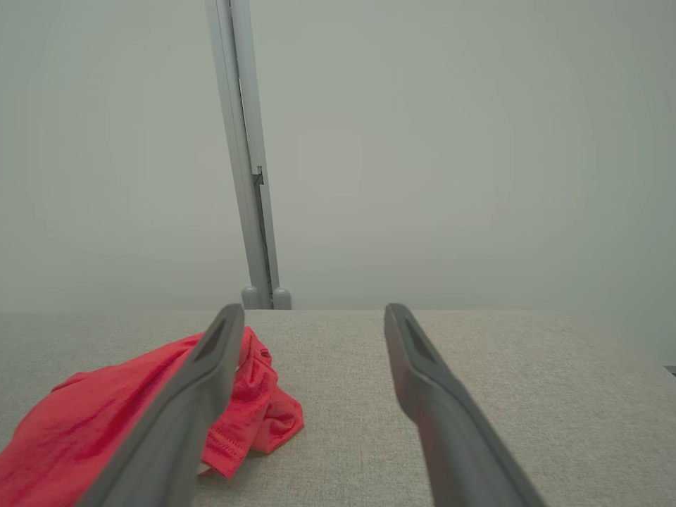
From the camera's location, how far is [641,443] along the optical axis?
262 millimetres

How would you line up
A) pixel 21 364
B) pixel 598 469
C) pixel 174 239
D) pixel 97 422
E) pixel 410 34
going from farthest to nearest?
1. pixel 174 239
2. pixel 410 34
3. pixel 21 364
4. pixel 598 469
5. pixel 97 422

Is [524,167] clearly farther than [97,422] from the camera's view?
Yes

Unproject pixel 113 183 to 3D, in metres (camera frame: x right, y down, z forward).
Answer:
(-0.466, -0.147, 0.695)

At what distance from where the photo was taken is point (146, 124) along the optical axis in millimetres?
652

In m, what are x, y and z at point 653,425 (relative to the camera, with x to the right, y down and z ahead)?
(0.251, 0.137, 0.278)

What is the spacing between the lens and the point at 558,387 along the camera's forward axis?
317 millimetres

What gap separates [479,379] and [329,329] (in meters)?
0.166

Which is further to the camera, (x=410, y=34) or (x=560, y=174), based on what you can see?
(x=560, y=174)

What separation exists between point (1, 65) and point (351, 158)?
0.684 m

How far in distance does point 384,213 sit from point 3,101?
780 mm

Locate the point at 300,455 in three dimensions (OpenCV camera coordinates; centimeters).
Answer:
(-2.7, 14.8, 24.2)

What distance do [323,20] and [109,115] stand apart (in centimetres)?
43.1

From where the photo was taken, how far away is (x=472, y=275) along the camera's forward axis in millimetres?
740

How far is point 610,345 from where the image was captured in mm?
390

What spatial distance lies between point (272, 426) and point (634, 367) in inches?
14.01

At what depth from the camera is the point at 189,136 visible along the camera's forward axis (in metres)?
0.661

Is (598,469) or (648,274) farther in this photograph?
(648,274)

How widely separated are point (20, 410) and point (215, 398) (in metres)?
0.339

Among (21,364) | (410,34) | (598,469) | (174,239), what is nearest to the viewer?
(598,469)

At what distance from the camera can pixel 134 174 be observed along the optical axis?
689mm

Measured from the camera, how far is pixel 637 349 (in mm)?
383

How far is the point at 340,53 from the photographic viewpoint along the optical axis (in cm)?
59.7
